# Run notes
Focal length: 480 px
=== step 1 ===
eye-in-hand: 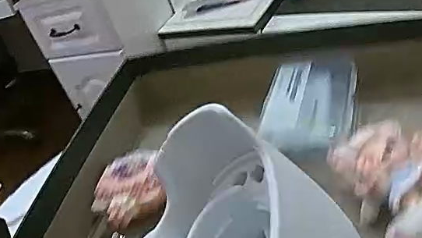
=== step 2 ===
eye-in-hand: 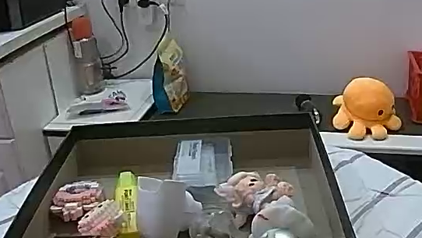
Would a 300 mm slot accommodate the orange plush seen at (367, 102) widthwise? yes
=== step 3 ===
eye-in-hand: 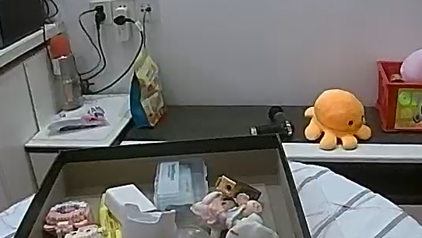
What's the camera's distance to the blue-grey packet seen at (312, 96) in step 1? about 310 mm
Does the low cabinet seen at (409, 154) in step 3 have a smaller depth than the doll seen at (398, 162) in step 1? no
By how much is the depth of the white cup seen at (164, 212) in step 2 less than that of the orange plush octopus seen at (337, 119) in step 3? 925 mm
